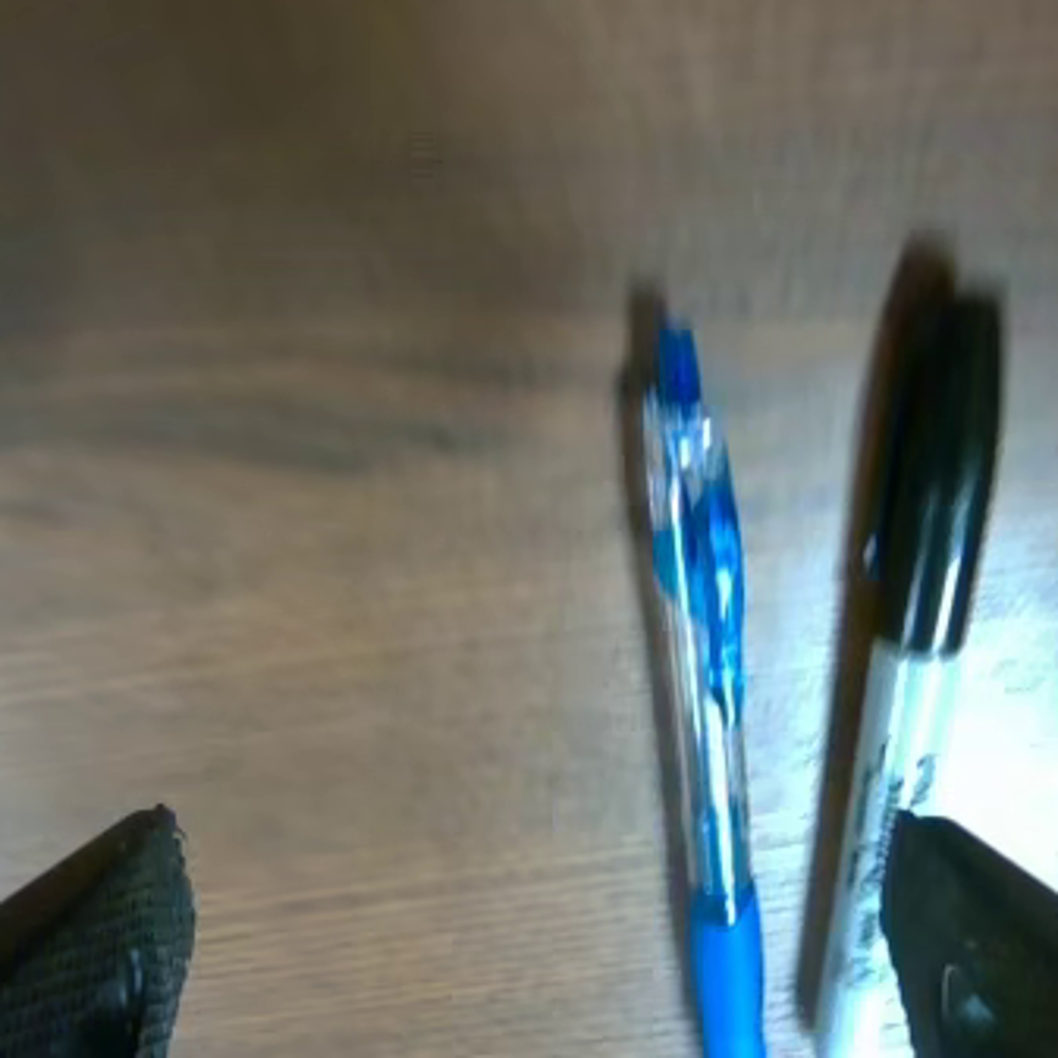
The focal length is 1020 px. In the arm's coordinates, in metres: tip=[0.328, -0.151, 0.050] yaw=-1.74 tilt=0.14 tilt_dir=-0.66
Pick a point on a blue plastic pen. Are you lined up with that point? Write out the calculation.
Blue plastic pen: at (695, 522)
Going straight down, the gripper lands at: (518, 600)
Offset right in the image ≈ 0.025 m
Offset up in the image ≈ 0.012 m
Image right, in the arm's axes = (cos(yaw), sin(yaw)) = (cos(-1.74), sin(-1.74)) = (-0.168, -0.986)
Image up, in the arm's axes = (-sin(yaw), cos(yaw)) = (0.986, -0.168)
Move = offset right × image right + offset up × image up = 0.025 × (-0.168, -0.986) + 0.012 × (0.986, -0.168) = (0.008, -0.027) m
Target = tip + move = (0.328, -0.151) + (0.008, -0.027) = (0.336, -0.178) m
Distance to move = √(0.008² + (-0.027)²) = 0.028 m
Lined up (within 0.02 m)? 0.028 ≥ 0.02, so no
